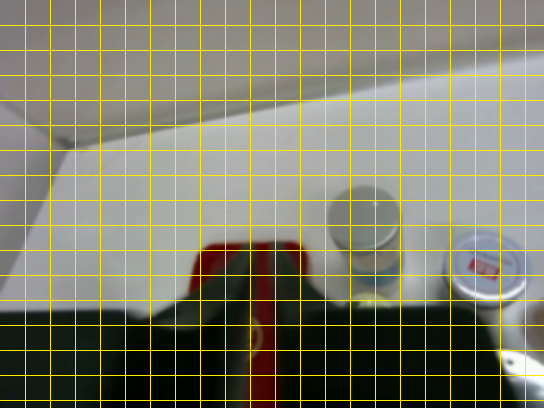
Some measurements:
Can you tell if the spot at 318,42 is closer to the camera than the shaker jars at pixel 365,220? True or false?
False

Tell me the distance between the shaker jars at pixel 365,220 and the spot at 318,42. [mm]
337

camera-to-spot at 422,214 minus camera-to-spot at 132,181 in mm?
-231

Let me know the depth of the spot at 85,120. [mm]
718

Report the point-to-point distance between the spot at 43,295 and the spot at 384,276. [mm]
576

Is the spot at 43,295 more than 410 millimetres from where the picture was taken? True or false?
True

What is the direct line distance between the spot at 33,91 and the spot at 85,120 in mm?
101

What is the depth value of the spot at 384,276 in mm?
317

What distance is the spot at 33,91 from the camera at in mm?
654

